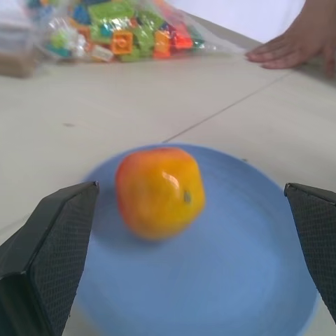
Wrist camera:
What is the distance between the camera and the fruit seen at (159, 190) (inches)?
Roughly 7.1 inches
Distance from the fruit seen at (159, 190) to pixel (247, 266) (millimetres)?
Roughly 90 millimetres
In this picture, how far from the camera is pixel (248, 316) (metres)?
Roughly 0.175 metres
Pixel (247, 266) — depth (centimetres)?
Roughly 20.5 centimetres
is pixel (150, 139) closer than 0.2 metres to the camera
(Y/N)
N
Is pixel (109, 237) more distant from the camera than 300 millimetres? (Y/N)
N
